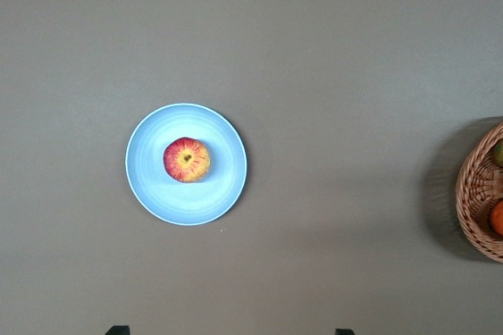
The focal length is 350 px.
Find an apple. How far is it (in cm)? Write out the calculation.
Location: (187, 156)
Endpoints: (163, 159), (209, 159)
Size in the image = 209 − 163 = 46 px
Real size ≈ 6.9 cm
Distance from the camera = focal length × real size / size in the image = 350 × 6.9 / 46 = 52.5 cm
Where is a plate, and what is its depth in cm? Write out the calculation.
Location: (187, 205)
Endpoints: (185, 104), (185, 225)
Size in the image = 225 − 104 = 121 px
Real size ≈ 19.9 cm
Distance from the camera = focal length × real size / size in the image = 350 × 19.9 / 121 = 57.6 cm
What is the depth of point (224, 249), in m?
0.622
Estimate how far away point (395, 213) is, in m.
0.603
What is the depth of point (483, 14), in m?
0.534
